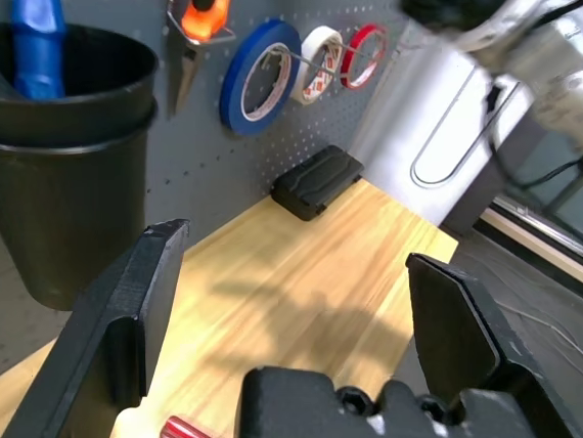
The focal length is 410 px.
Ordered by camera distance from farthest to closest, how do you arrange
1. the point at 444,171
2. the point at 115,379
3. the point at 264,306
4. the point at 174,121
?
the point at 444,171 → the point at 264,306 → the point at 174,121 → the point at 115,379

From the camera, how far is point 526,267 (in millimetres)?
1832

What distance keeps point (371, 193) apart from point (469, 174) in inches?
17.51

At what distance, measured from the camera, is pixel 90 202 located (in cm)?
15.8

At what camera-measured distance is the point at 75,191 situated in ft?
0.493

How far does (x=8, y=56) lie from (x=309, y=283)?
1.371 ft

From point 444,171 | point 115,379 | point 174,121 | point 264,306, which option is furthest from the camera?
point 444,171

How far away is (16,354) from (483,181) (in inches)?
63.75

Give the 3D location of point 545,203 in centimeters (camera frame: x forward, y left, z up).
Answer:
(199.8, -123.6, 7.6)

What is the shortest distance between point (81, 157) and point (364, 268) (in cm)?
48.6

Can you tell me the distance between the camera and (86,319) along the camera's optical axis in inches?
2.93

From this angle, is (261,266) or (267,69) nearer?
(267,69)

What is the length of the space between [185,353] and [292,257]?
0.204 metres

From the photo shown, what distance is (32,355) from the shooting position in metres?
0.342

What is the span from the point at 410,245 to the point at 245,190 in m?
0.288

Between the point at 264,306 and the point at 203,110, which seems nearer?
the point at 203,110

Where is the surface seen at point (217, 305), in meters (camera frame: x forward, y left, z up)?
(0.468, 0.088, -0.102)

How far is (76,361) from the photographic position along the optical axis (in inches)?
2.60

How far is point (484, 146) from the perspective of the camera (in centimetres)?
97.9

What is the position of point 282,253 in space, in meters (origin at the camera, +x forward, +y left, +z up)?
(0.560, 0.013, -0.048)

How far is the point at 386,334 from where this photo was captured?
500 millimetres

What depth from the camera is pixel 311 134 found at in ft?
2.088

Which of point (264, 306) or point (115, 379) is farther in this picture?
point (264, 306)
